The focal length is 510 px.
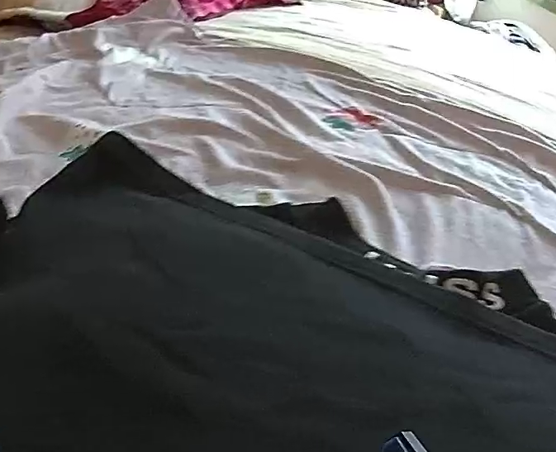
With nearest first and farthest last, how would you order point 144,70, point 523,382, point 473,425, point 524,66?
point 473,425 < point 523,382 < point 144,70 < point 524,66

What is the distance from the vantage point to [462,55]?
1.02m

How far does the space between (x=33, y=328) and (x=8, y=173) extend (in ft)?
0.71

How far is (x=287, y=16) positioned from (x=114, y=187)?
34.97 inches

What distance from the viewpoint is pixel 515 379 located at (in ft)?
0.73

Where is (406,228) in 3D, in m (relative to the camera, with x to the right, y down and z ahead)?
(0.094, 0.000, 0.360)

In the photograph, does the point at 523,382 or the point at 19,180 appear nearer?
the point at 523,382

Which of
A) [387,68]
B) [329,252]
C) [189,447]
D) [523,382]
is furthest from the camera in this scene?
[387,68]

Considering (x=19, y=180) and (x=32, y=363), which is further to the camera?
(x=19, y=180)

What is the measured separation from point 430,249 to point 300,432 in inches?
8.06

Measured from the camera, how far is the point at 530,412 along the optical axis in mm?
201

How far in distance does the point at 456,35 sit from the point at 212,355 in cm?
131.4

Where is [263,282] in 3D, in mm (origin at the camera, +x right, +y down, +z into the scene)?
(-7, 27, 244)

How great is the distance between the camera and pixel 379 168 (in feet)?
1.36

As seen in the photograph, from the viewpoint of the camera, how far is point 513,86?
87.3 centimetres

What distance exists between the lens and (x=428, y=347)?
0.765 ft

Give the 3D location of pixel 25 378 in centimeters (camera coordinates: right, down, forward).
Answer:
(-9.2, 5.5, 16.3)

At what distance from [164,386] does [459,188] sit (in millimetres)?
327

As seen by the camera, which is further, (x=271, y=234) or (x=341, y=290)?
(x=271, y=234)

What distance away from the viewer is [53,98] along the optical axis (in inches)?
18.91

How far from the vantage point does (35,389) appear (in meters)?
0.16

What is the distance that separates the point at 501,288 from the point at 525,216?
139 mm

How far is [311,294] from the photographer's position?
24.7 cm
